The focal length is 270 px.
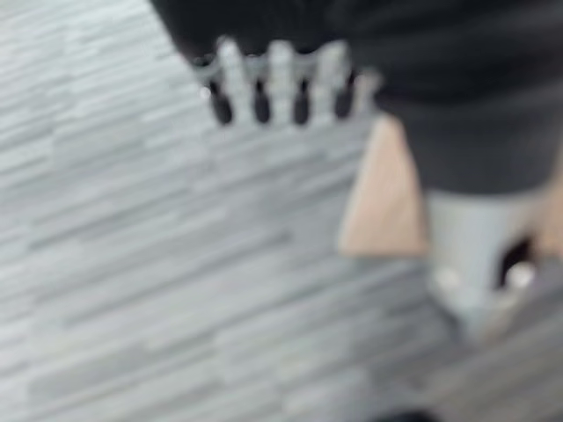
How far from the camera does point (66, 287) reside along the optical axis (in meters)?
0.50

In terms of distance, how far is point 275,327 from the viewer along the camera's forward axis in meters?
0.42

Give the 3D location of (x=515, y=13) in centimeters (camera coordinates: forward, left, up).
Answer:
(9.6, -8.0, 7.6)

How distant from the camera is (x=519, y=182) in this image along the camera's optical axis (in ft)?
0.50

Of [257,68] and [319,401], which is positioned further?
[319,401]

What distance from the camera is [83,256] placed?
1.719ft

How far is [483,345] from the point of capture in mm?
376

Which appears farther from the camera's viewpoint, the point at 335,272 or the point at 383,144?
the point at 335,272

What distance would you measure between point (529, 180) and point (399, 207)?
5.97 inches

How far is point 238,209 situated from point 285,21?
1.284 ft

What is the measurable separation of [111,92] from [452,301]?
2.998ft

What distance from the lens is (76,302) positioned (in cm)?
48.2

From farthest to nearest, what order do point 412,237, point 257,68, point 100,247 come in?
point 100,247 → point 412,237 → point 257,68

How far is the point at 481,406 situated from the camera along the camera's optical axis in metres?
0.35

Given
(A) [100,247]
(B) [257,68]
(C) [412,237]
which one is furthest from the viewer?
(A) [100,247]

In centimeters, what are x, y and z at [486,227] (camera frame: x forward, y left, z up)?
(17.3, -12.4, 0.0)

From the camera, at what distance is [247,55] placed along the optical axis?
0.20 metres

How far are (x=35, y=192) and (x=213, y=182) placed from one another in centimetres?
41.3

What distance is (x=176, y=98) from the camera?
70.6 cm

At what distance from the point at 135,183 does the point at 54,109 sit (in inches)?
16.28

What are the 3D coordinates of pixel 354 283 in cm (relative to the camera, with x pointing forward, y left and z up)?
(43.2, -10.4, -8.8)

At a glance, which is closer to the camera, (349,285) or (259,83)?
(259,83)

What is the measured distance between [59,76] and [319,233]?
3.072 ft
